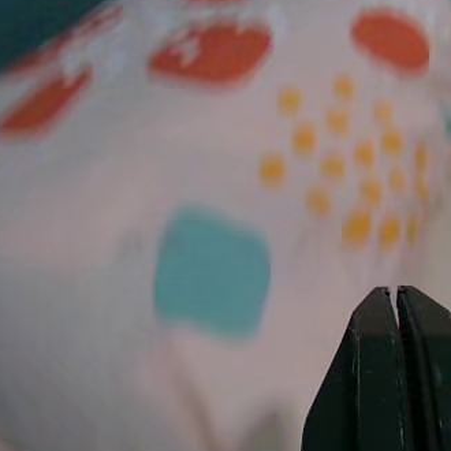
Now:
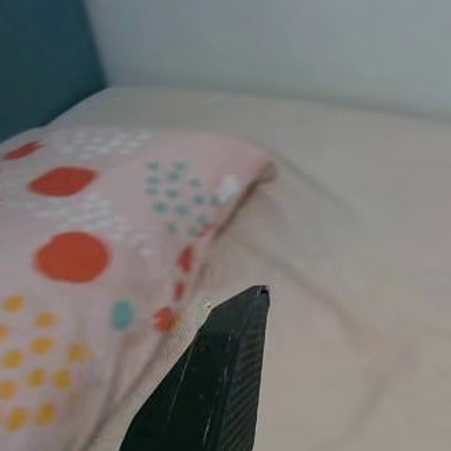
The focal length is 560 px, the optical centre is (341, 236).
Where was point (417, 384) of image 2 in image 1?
out of view
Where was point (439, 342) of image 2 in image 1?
out of view
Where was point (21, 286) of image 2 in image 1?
[347, 64]
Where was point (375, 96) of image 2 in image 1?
out of view
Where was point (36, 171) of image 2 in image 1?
out of view
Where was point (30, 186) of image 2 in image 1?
out of view
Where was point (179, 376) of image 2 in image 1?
on the gripper
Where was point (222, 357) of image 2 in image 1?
on the gripper
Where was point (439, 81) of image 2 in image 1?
out of view
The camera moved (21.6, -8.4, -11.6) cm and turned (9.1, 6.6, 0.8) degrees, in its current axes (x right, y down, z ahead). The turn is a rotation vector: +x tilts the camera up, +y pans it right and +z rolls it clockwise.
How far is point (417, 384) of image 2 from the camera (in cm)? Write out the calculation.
Match in image 1: out of view, so can't triangulate
Depth by eye ≈ 52.5 cm
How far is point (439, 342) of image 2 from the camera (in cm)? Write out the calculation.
Match in image 1: out of view, so can't triangulate
Depth by eye ≈ 56.4 cm
